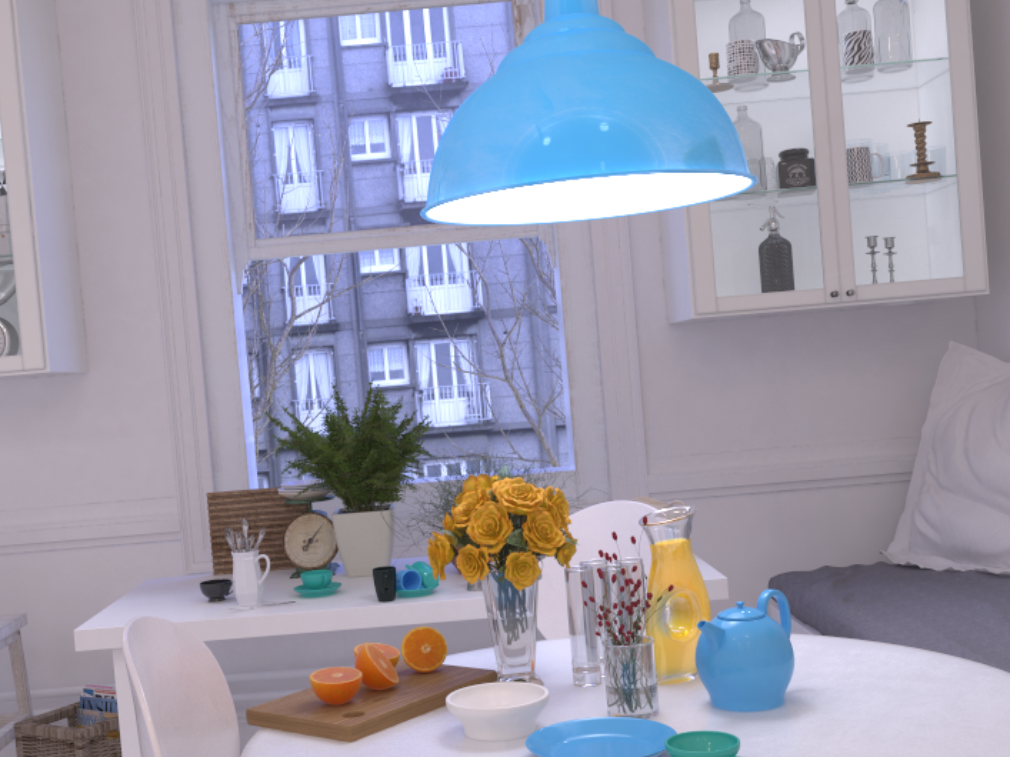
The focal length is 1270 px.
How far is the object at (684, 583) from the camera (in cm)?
200.2
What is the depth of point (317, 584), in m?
3.117
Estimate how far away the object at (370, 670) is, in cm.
202.0
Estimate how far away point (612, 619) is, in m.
1.979
